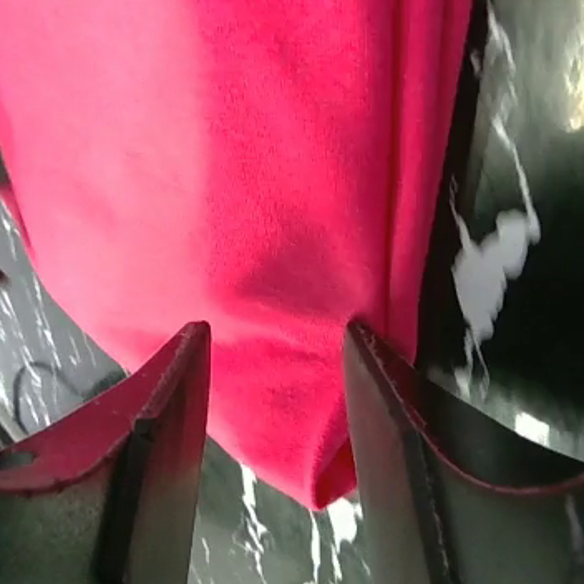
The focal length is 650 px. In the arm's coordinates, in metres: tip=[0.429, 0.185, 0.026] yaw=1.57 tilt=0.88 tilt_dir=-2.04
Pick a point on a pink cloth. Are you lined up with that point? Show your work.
Pink cloth: pixel (201, 42)
Spot straight below the gripper: (281, 334)
Gap right in the picture ≈ -0.014 m
Gap up in the picture ≈ 0.065 m
Picture right, in the arm's axes = (cos(yaw), sin(yaw)) = (cos(1.57), sin(1.57)) = (0.001, 1.000)
Picture up, in the arm's axes = (-sin(yaw), cos(yaw)) = (-1.000, 0.001)
Move = gap right × picture right + gap up × picture up = -0.014 × (0.001, 1.000) + 0.065 × (-1.000, 0.001) = (-0.065, -0.014) m
New position = tip + move = (0.429, 0.185) + (-0.065, -0.014) = (0.364, 0.171) m
Length of the move = √((-0.065)² + (-0.014)²) = 0.066 m
Lined up (within 0.02 m)? 0.066 ≥ 0.02, so no
